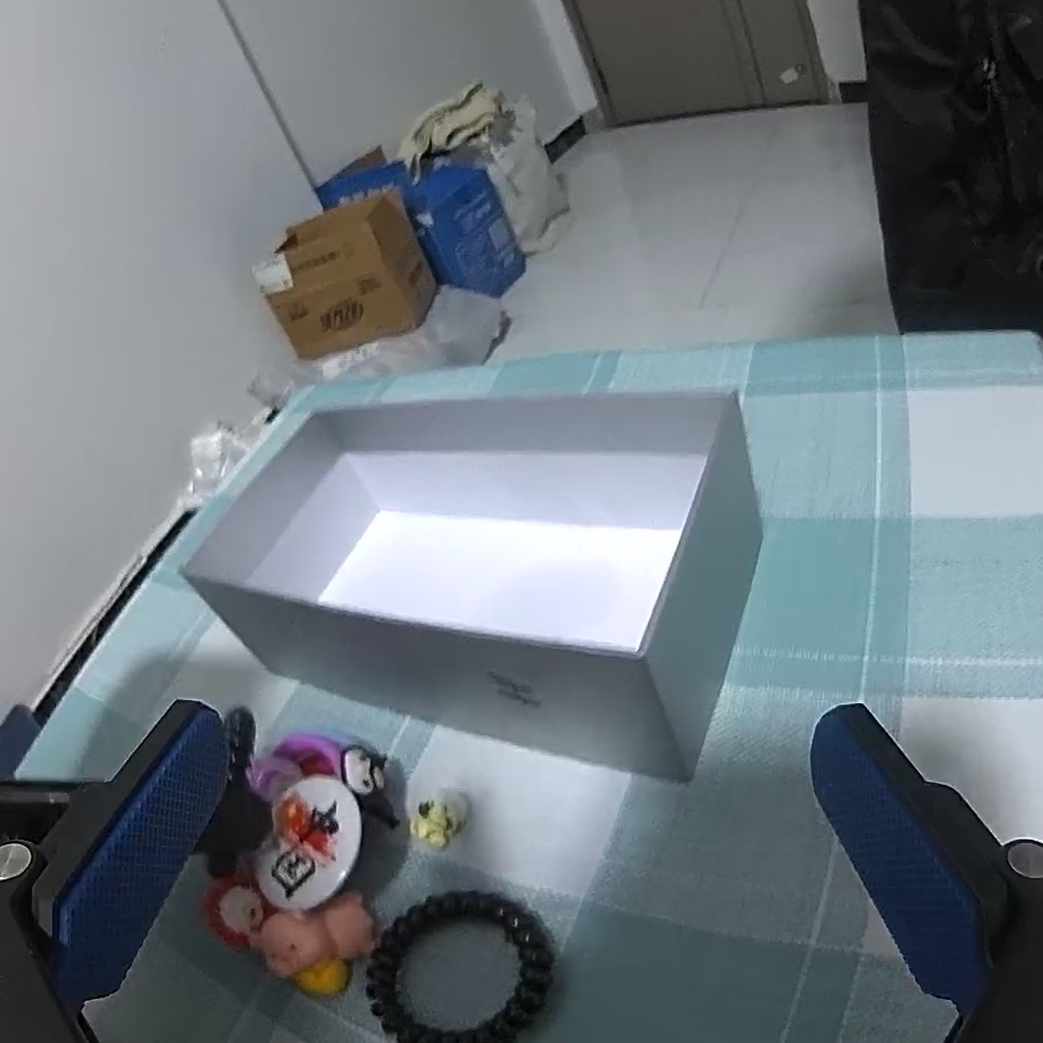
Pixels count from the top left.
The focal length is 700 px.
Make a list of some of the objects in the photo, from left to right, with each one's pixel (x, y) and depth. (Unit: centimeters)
- white plastic bag: [217, 450]; 111.3 cm
- pink toy figurine: [292, 944]; 15.6 cm
- small yellow figurine: [328, 978]; 15.7 cm
- brown cardboard box: [356, 273]; 113.4 cm
- small yellow figurine: [436, 820]; 18.9 cm
- blue box: [461, 226]; 133.6 cm
- white plastic bag: [461, 326]; 124.4 cm
- white plastic bag: [534, 201]; 156.6 cm
- gray open box: [570, 576]; 25.4 cm

